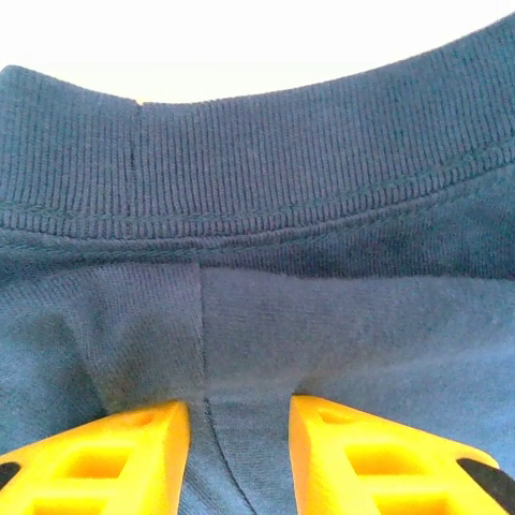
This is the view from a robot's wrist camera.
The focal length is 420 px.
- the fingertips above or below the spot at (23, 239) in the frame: below
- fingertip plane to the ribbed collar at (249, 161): 1.1 cm
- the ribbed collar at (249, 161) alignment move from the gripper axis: 0.2 cm right, then 5.4 cm up
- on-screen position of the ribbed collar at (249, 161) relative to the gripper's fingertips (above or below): above
